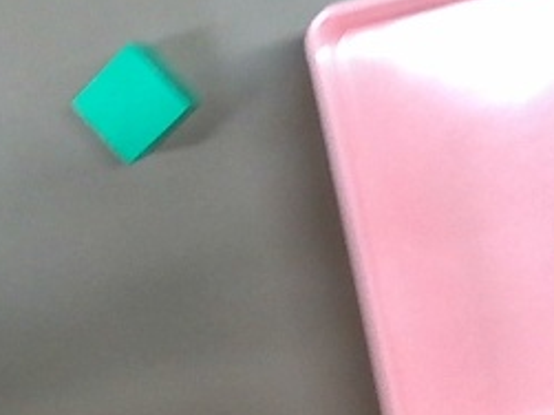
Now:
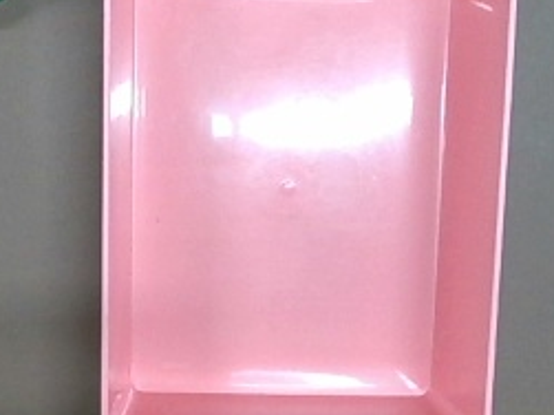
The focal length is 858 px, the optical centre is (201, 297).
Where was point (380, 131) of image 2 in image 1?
out of view
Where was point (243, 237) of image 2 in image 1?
[526, 307]
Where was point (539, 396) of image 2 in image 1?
out of view
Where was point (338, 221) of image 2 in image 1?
out of view
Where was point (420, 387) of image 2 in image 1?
out of view
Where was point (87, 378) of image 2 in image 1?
out of view
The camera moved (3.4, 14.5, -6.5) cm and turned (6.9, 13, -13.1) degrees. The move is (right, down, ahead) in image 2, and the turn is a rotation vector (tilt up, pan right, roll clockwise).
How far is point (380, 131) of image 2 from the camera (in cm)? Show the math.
Same point in image 1: out of view, so can't triangulate
Estimated depth ≈ 60.2 cm
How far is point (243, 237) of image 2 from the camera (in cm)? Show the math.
Same point in image 1: (526, 307)
Lens distortion: small
With the camera's turn undone = (526, 307) rotated by (-6.9, -13, 13.1) degrees = (300, 456)
Parallax in y = 456 - 237 = 219 px
Pixels from centre = 456 - 297 = 159 px
Depth = (focal length × move down - pixels from centre × move ahead) / parallax = (858 × 14.5 - 159 × (-6.5)) / 219 = (12441 - (-1033.5)) / 219 = 13474.5 / 219 = 61.5 cm
